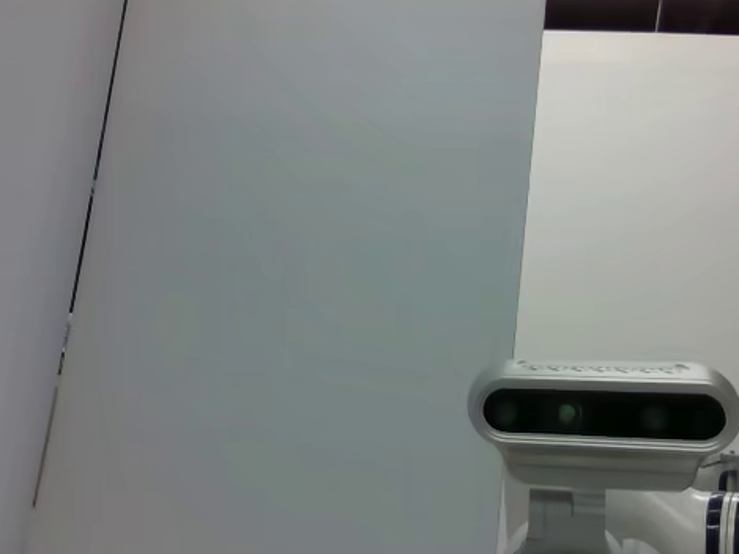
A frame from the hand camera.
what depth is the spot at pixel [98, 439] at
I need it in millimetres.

Approximately 832 mm.

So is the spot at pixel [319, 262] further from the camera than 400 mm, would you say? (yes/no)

yes

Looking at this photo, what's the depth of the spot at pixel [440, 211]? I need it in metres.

Estimated at 0.858 m.

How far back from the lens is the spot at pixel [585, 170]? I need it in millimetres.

Its depth is about 2565 mm.

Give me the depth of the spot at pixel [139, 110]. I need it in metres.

Approximately 0.913 m.

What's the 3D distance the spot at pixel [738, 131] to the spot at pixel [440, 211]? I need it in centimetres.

I get 191.0 cm.

